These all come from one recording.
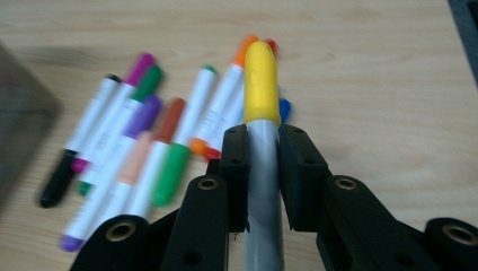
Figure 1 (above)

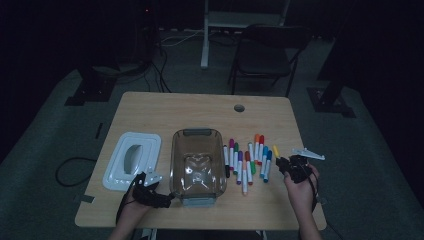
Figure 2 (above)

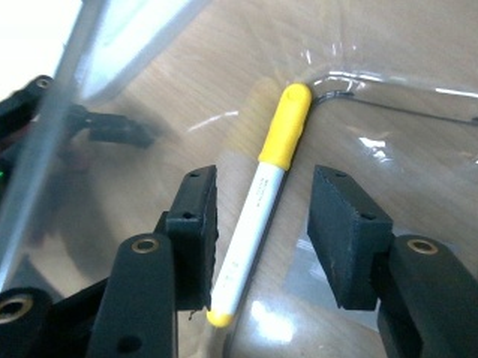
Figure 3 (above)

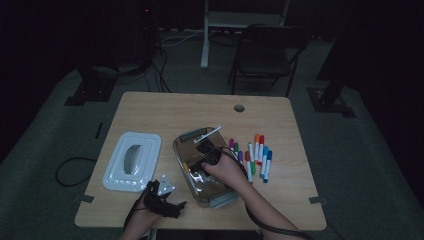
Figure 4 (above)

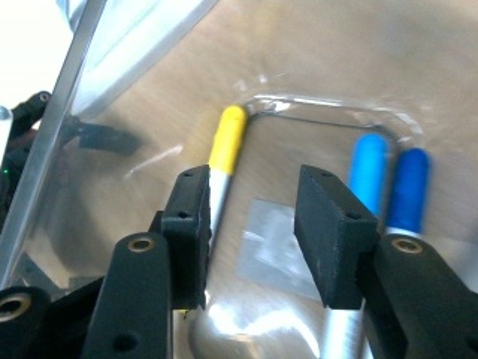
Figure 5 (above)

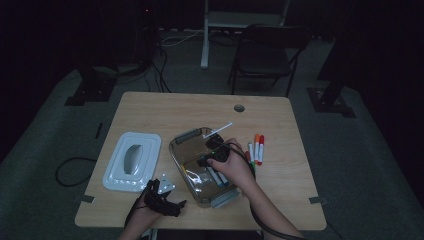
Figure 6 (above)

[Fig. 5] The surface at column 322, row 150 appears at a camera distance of twenty-two centimetres.
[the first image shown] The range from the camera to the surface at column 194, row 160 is twenty centimetres.
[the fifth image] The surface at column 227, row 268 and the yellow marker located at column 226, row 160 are seven centimetres apart.
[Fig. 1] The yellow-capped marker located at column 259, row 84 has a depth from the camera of twelve centimetres.
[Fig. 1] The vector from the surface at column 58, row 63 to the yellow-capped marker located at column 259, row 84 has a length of thirty centimetres.
